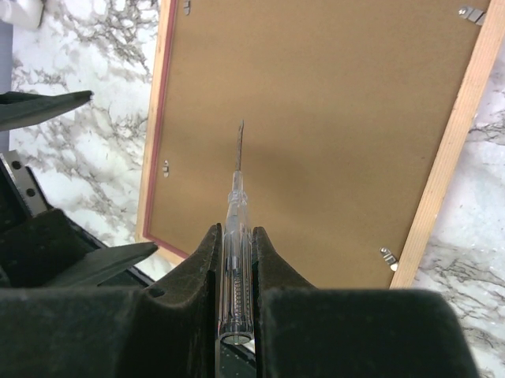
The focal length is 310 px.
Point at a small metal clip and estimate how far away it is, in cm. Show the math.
Pixel: (390, 259)
Opposite edges: (381, 247), (396, 268)
Span in pixels = sqrt((396 - 381)^2 + (268 - 247)^2) = 26 px
Physical span ≈ 2.2 cm
Depth = focal length * physical span / span in pixels = 310 * 2.2 / 26 = 26.2 cm
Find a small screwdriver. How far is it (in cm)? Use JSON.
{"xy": [235, 331], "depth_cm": 9.4}
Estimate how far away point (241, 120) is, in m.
0.334
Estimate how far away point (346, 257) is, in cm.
29.6
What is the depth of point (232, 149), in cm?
34.5
